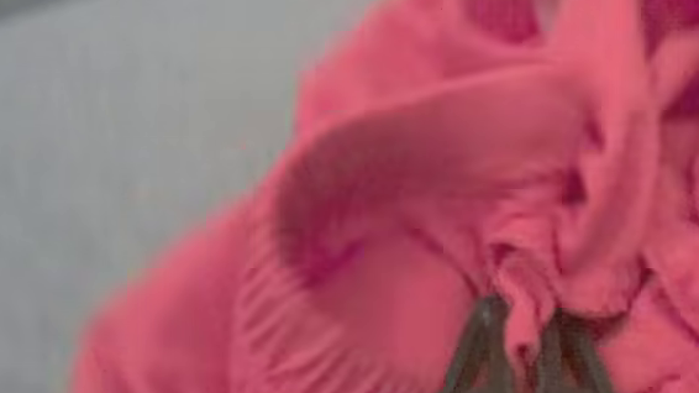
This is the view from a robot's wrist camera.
How far off is the surface at (68, 335) from whoever took this picture (centimeters)? Return JSON.

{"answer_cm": 13.3}

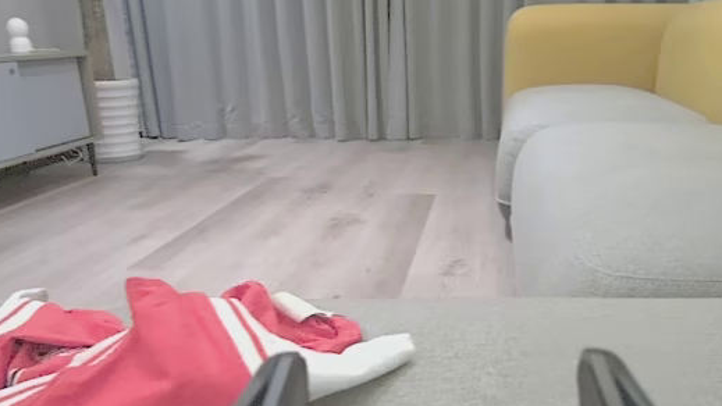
How far off is the surface at (18, 373) from whoever took this picture (centimeters)? Return JSON.

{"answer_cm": 34.4}

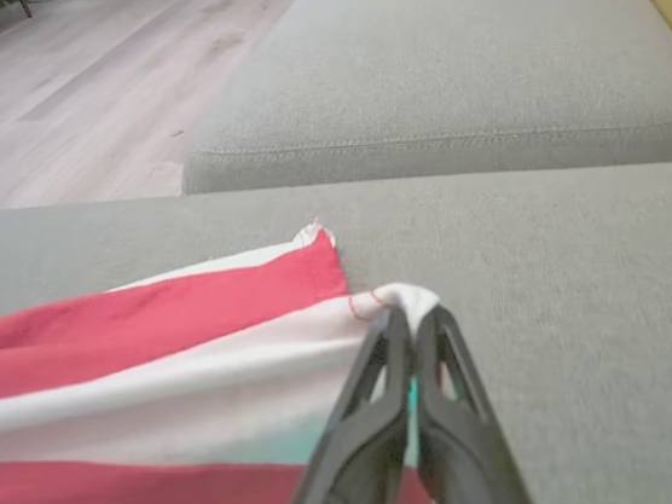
How far off is the surface at (119, 134) from whoever took this picture (centimeters)? Return JSON.

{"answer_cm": 161.6}

